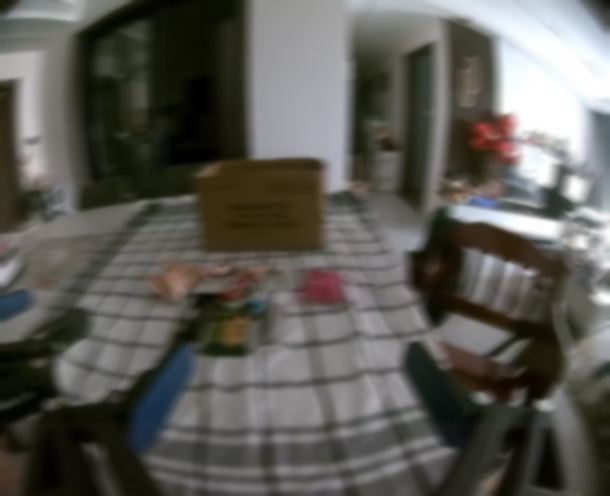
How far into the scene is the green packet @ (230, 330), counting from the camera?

Estimated at 28.8 cm.

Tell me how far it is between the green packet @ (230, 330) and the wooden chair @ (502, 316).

I'd say 57.1 cm.

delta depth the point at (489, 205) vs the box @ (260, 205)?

Looks like 157.0 cm.

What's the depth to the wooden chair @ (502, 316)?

Roughly 45.0 cm.

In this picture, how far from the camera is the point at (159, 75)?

Approximately 133.3 cm.

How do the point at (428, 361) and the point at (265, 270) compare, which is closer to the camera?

The point at (428, 361) is the nearer one.

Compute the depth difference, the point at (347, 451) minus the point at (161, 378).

Something like 9.8 cm.

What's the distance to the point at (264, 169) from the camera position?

The point at (264, 169) sits about 54.4 cm away.

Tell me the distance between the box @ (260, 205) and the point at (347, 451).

Roughly 38.1 cm in a straight line.

